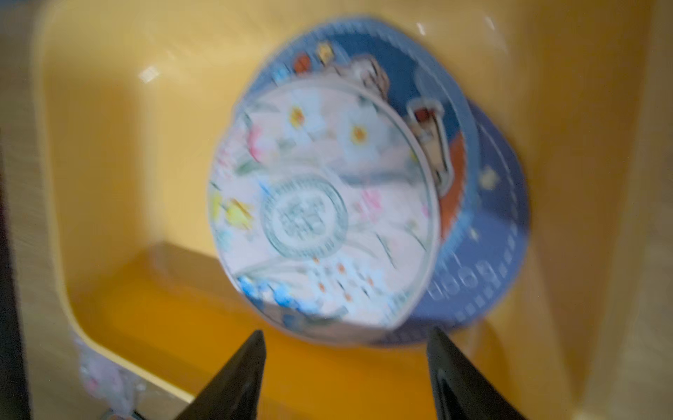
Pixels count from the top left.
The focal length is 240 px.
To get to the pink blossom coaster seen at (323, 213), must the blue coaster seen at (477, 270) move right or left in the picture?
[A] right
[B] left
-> [B]
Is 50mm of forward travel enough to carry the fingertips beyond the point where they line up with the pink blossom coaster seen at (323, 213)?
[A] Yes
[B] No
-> [B]
